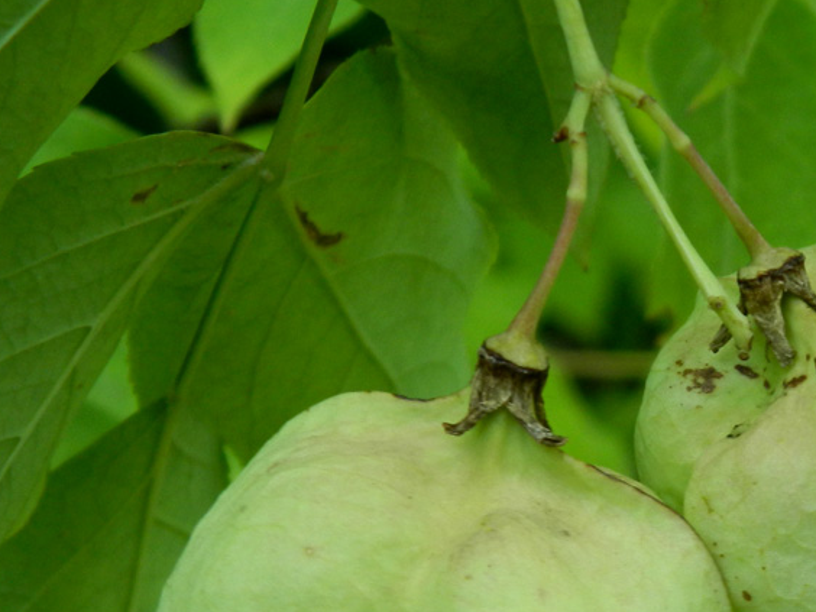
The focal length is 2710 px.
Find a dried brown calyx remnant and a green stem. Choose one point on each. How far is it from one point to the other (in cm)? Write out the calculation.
Dried brown calyx remnant: pixel (771, 294), depth ≈ 15.8 cm
Green stem: pixel (562, 243), depth ≈ 15.4 cm
Difference across the image ≈ 1.2 cm
Depth difference = 15.8 - 15.4 = 0.4 cm
Distance = sqrt(difference across the image^2 + depth difference^2) = sqrt(1.2^2 + 0.4^2) = 1.3 cm
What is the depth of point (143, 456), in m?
0.182
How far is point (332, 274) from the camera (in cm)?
18.2
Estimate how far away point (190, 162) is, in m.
0.170
